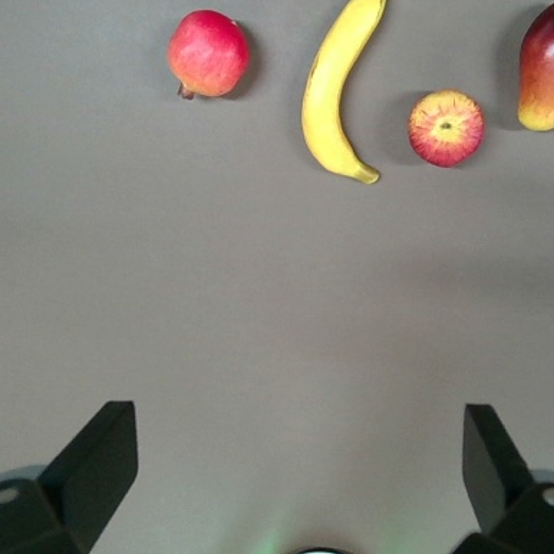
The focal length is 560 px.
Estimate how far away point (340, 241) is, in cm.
61.3
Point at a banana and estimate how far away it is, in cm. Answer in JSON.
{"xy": [356, 22], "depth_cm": 52.9}
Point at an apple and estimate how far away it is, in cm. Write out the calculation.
Pixel: (447, 127)
Edge pixels: (419, 155), (472, 101)
Span in the image = sqrt((472 - 419)^2 + (155 - 101)^2) = 76 px
Real span: about 6.9 cm
Depth = focal length * real span / span in the image = 560 * 6.9 / 76 = 50.8 cm
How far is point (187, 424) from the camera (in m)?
0.68
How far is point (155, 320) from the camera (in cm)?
65.0
